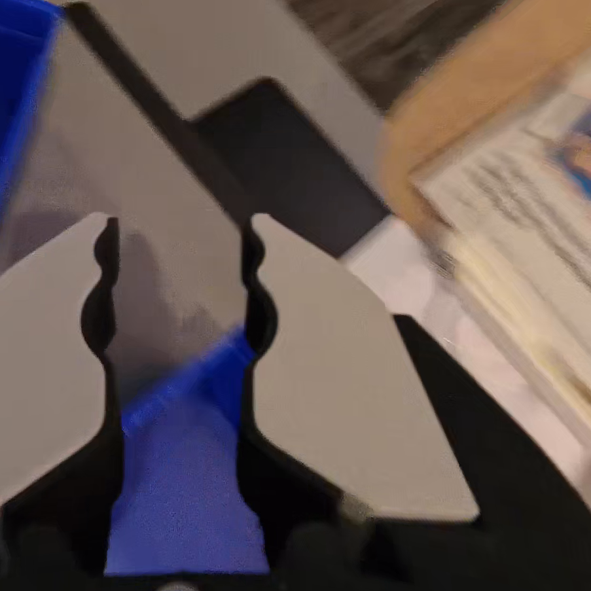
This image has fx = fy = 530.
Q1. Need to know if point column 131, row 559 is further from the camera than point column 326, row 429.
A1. yes

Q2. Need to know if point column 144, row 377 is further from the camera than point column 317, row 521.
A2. yes

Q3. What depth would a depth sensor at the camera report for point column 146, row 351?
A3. roughly 34.1 cm

